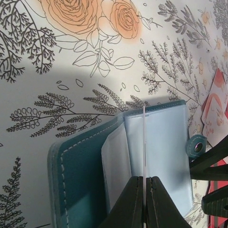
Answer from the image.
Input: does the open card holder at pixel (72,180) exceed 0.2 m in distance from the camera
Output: Nope.
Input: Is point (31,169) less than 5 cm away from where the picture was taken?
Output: Nope.
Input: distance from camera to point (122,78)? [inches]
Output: 6 in.
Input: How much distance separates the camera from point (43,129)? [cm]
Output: 10 cm.
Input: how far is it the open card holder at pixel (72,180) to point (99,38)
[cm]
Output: 8 cm.
